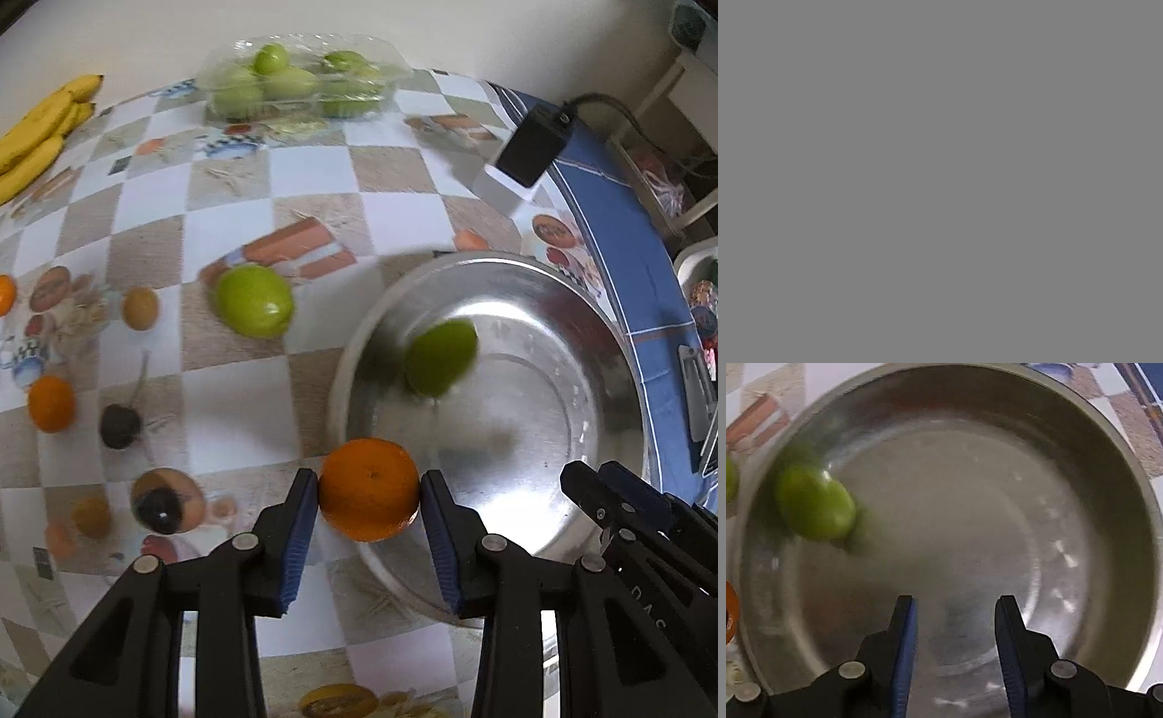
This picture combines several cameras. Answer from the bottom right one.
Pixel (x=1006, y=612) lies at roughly 0.106 m from the camera.
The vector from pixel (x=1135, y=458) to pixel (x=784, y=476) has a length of 0.185 m.
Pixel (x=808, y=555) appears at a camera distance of 0.201 m.
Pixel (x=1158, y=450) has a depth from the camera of 0.178 m.
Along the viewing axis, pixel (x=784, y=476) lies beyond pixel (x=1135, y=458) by 0.024 m.
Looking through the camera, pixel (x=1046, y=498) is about 0.184 m away.
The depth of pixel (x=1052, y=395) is 0.165 m.
